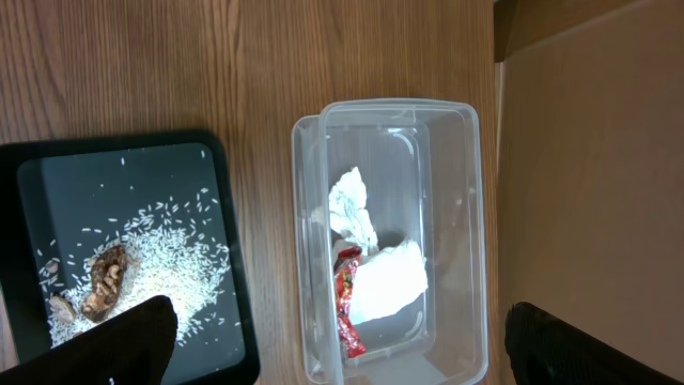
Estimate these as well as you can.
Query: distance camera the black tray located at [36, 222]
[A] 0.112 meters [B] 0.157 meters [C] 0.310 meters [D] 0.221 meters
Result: [C] 0.310 meters
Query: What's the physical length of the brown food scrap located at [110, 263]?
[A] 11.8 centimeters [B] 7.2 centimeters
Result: [B] 7.2 centimeters
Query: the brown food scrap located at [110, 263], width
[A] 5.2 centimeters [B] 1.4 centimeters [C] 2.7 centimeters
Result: [C] 2.7 centimeters
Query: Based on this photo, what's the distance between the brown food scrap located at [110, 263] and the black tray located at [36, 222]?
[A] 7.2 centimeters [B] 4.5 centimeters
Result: [A] 7.2 centimeters
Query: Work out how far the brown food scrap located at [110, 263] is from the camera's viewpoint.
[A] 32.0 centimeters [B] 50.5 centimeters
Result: [A] 32.0 centimeters
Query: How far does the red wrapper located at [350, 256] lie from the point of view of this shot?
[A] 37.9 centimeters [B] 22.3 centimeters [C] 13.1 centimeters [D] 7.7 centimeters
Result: [A] 37.9 centimeters
